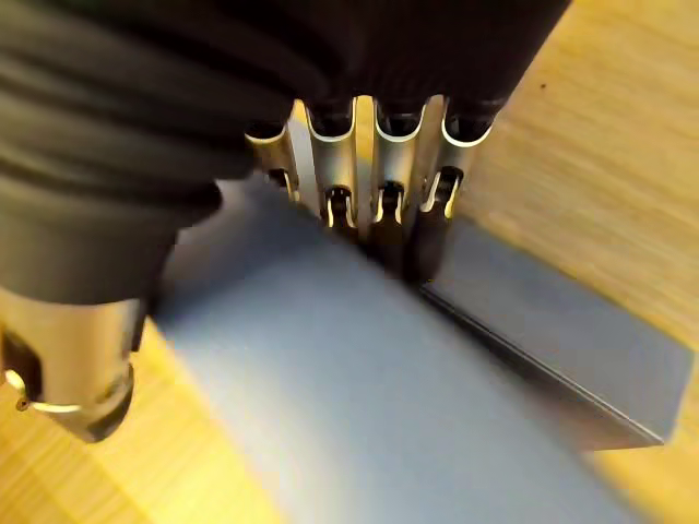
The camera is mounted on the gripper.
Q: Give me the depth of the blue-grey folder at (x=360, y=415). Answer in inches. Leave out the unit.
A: 2.9
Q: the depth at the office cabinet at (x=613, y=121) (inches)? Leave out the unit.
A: 4.6
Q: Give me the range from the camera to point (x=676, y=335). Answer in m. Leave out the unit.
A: 0.132
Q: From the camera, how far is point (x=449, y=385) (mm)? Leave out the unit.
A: 78
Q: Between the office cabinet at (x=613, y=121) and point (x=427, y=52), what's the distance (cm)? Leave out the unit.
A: 10.1
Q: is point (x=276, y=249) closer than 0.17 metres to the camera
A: yes
